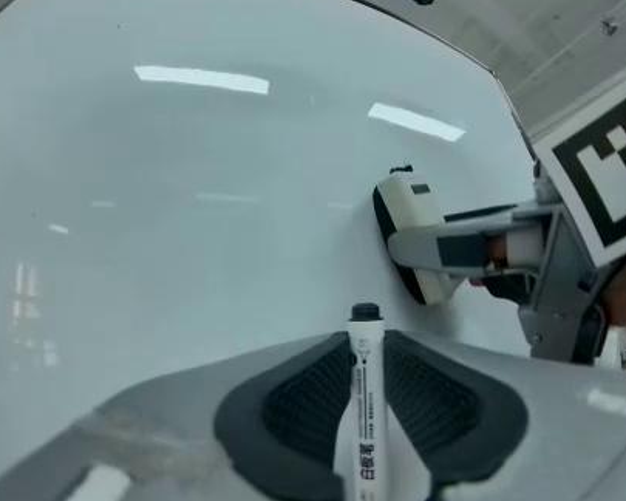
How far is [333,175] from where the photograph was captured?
20.0cm

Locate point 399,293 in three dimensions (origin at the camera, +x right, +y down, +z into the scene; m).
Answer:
(0.076, 0.040, 0.200)

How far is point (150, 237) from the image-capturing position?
0.504 feet

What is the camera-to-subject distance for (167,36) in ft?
0.553

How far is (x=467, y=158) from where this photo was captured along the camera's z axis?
0.855 feet

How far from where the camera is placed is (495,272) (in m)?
0.120

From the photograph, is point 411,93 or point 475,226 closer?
point 475,226

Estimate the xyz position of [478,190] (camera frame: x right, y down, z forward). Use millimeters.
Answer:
(220, -75, 255)

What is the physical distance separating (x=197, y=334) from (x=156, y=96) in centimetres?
19.5

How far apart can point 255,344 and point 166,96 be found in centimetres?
21.4

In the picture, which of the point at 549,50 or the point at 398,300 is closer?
the point at 398,300

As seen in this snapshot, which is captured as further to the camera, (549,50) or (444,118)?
(549,50)

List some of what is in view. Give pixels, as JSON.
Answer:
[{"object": "marker", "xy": [367, 430]}]

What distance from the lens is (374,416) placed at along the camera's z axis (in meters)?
0.108

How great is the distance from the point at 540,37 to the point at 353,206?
6.820ft

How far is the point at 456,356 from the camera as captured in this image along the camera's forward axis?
0.071 meters

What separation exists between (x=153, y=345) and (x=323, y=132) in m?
0.220

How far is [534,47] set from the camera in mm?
782
